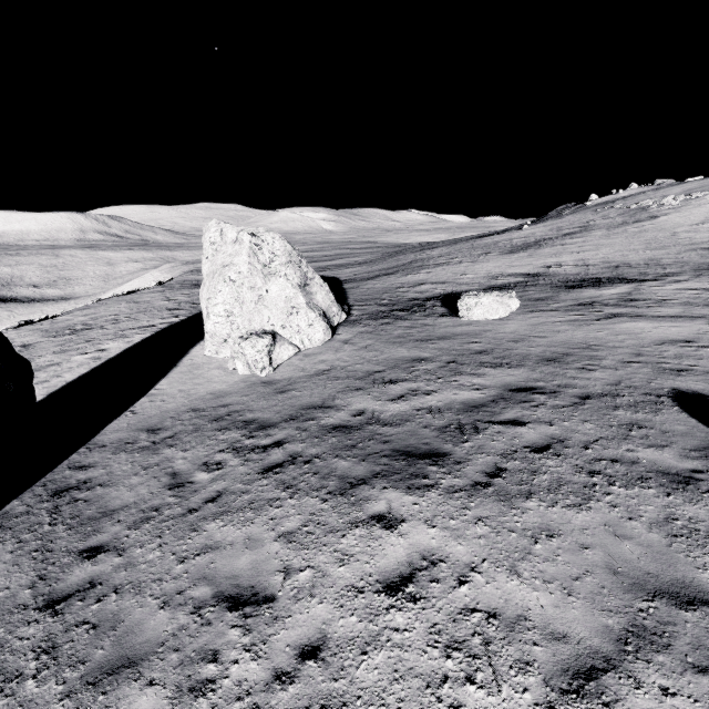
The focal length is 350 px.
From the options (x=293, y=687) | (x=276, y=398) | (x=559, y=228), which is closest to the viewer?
(x=293, y=687)

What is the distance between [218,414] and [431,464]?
25.0 feet

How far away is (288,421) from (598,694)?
811cm

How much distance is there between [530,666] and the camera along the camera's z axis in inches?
156

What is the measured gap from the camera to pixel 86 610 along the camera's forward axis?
580 centimetres

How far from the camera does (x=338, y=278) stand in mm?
41500

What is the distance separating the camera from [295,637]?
15.4 feet

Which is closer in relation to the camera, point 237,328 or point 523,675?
point 523,675

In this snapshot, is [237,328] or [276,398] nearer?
[276,398]

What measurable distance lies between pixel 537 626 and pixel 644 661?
1017 millimetres

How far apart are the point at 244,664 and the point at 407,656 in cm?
208

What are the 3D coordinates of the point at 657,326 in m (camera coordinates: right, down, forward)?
(11.41, -1.06, 13.35)

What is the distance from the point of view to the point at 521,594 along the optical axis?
461 centimetres

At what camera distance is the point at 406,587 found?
4.96 m

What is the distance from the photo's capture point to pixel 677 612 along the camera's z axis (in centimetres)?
423

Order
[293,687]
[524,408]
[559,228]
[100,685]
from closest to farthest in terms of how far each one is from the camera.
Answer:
1. [293,687]
2. [100,685]
3. [524,408]
4. [559,228]

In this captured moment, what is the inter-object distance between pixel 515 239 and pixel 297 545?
44886mm

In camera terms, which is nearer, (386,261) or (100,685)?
(100,685)

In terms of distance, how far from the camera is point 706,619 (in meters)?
4.13

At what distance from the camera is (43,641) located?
17.8 ft

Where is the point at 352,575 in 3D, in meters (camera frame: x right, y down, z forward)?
(-0.02, 3.29, 5.27)

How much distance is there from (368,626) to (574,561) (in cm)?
298

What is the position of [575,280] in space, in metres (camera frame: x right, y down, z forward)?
(13.61, -4.54, 21.83)
